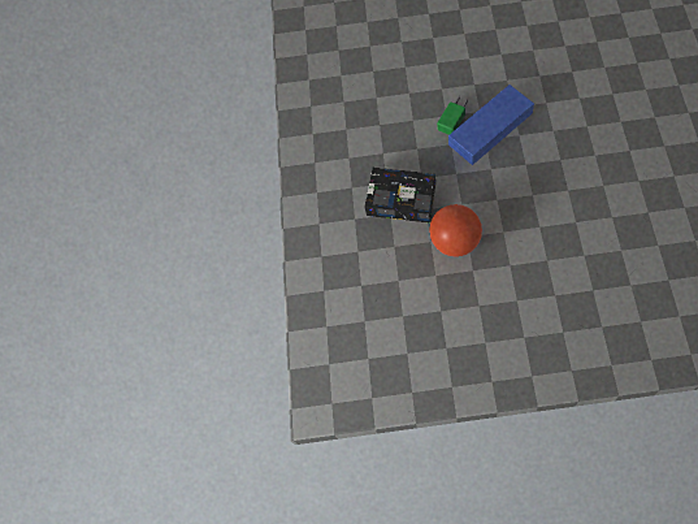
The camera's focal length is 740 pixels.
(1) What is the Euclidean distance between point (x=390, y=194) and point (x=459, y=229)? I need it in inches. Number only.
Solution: 4.7
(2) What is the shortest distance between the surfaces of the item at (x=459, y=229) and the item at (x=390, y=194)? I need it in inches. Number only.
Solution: 0.4
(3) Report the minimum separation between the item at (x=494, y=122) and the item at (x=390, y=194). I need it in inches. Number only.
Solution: 2.2
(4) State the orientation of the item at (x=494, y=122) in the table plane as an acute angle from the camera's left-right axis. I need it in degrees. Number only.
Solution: 41
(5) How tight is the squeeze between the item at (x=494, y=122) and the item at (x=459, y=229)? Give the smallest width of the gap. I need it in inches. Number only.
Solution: 3.3
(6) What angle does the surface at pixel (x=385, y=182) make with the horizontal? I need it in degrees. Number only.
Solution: 0
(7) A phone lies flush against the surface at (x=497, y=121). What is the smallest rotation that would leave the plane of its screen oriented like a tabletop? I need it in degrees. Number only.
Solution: 0
